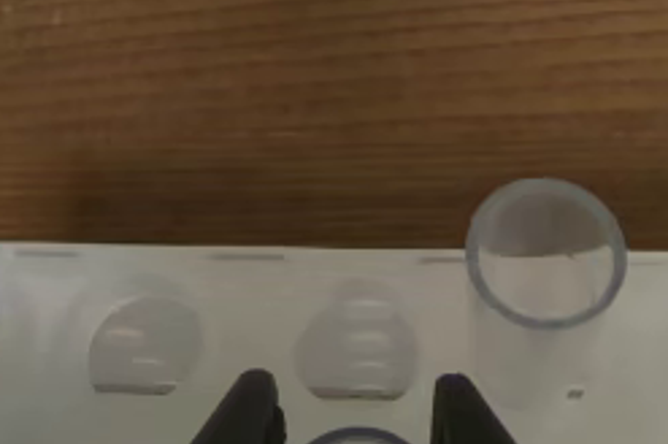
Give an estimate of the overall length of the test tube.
35 millimetres
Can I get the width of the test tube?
21 millimetres
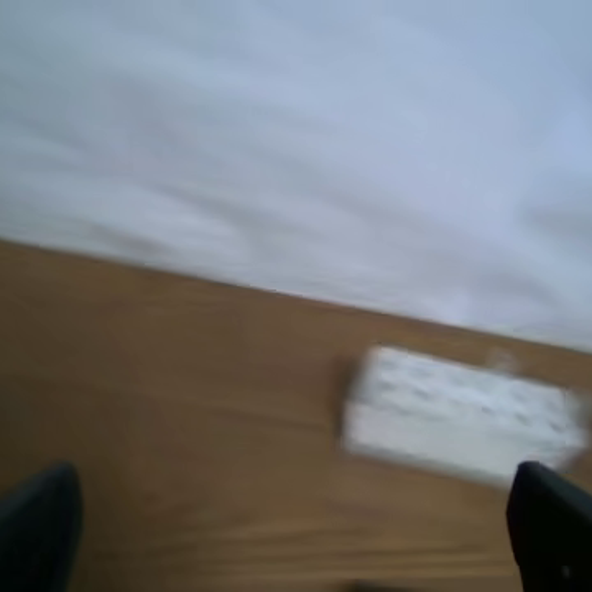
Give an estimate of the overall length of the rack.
207 millimetres
